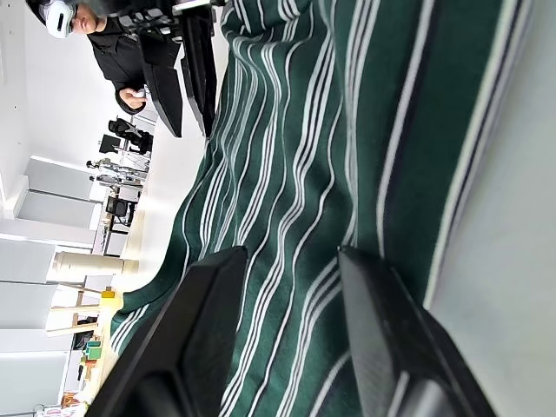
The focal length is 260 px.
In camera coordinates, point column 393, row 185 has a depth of 87 millimeters.
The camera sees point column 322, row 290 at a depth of 104 millimeters.
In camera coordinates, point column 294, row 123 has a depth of 143 millimeters.
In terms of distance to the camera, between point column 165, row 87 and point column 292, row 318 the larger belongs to point column 165, row 87.
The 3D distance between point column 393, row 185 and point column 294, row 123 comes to 77 millimeters.
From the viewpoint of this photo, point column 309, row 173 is 128 millimeters away.
